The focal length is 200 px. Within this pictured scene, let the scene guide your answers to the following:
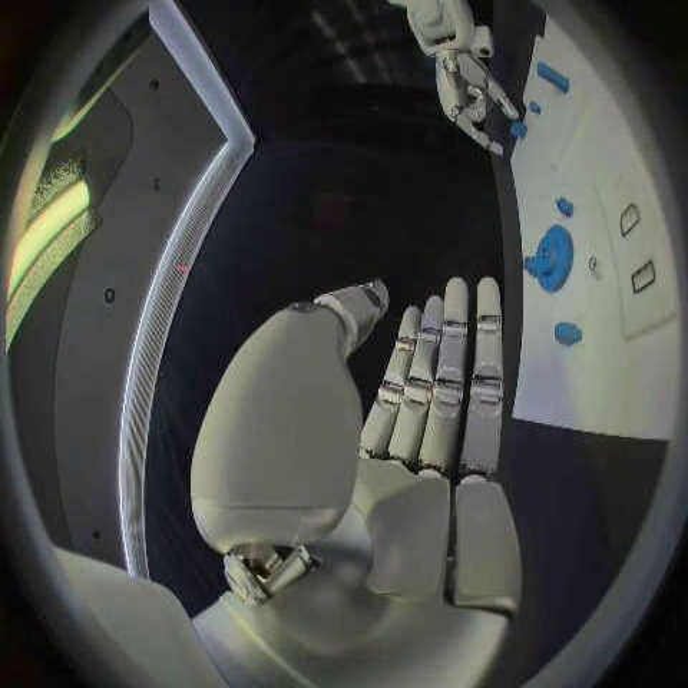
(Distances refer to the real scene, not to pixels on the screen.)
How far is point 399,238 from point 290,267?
54.2 cm

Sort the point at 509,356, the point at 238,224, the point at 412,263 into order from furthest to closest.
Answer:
the point at 238,224 → the point at 412,263 → the point at 509,356

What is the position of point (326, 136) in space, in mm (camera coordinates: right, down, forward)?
(-167, -1303, 1226)

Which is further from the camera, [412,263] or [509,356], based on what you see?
[412,263]

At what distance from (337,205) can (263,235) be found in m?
0.458

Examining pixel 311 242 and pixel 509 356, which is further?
pixel 311 242

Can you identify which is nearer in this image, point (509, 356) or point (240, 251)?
point (509, 356)

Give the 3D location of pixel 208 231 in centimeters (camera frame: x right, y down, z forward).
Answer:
(-105.1, -67.2, 117.7)

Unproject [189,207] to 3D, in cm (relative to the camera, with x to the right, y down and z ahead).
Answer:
(-116.6, -80.2, 104.0)

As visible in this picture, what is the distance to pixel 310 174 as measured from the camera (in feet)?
3.661

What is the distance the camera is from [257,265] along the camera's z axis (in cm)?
97.8

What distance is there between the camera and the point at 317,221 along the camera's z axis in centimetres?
98.0

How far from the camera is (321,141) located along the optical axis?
1.219 m

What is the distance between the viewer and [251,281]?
0.956m

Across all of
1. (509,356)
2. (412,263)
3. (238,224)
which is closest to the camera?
(509,356)

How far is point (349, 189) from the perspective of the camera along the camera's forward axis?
39.47 inches

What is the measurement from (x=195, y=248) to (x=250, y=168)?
75.5cm

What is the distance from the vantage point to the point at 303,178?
1.116 m

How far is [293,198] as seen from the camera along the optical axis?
3.532ft

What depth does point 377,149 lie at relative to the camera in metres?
1.058

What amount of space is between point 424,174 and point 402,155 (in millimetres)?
219

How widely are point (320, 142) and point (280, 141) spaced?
488 millimetres

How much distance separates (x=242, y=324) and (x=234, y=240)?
532mm
